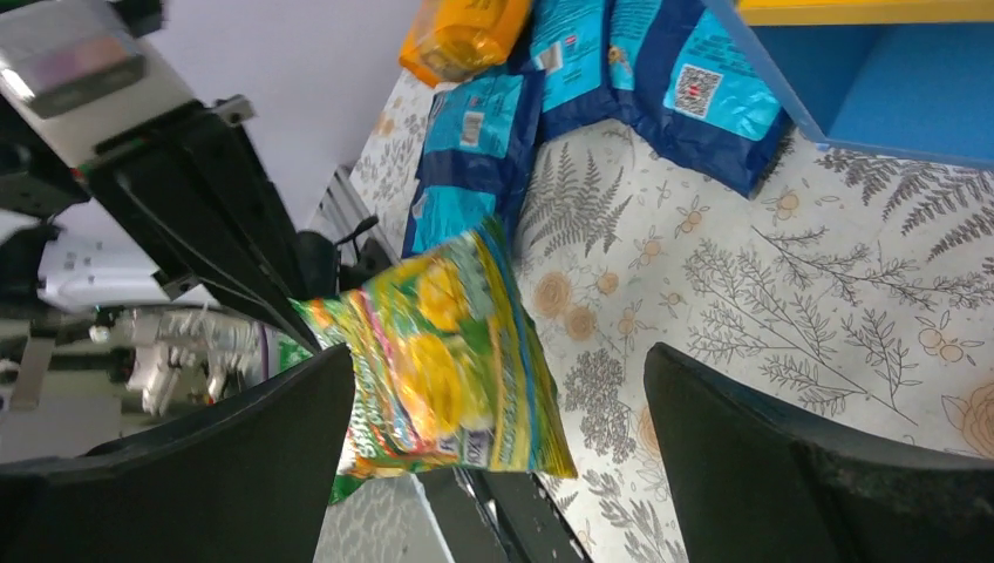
Is the orange candy bag seen at (464, 32) sitting left or right of the fingertips?

The orange candy bag seen at (464, 32) is positioned to the gripper's left.

If the gripper moves 0.11 m in the direction it points, is it still short of the blue candy bag seen at (702, 110), or not?

yep

what's the forward distance to the orange candy bag seen at (464, 32) from the fingertips along the tool axis
Answer in metres.

Looking down the gripper's axis, the fingertips are behind the orange candy bag seen at (464, 32) by 0.366 m.

Which direction, left or right, aligns the end effector with the blue candy bag seen at (702, 110)?

To reach the blue candy bag seen at (702, 110), the hand has to go right.

